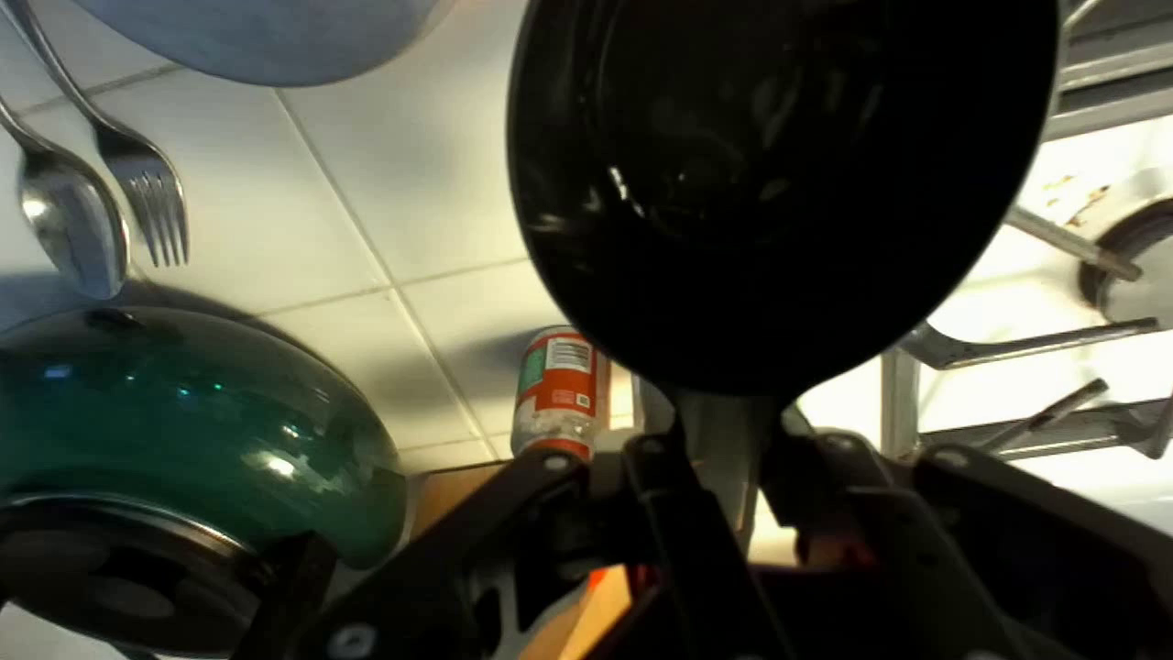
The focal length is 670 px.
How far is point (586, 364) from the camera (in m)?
0.312
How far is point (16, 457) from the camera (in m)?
0.271
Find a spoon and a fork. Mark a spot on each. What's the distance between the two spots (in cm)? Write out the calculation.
Spoon: pixel (67, 200), depth ≈ 27.1 cm
Fork: pixel (140, 166), depth ≈ 26.8 cm
Gap in the image plane ≈ 3.4 cm
Depth gap = 27.1 − 26.8 = 0.3 cm
Distance = √(gap in the image plane² + depth gap²) = √(3.4² + 0.3²) = 3.4 cm
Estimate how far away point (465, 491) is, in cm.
39.4
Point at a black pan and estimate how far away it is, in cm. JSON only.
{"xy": [772, 149], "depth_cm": 15.5}
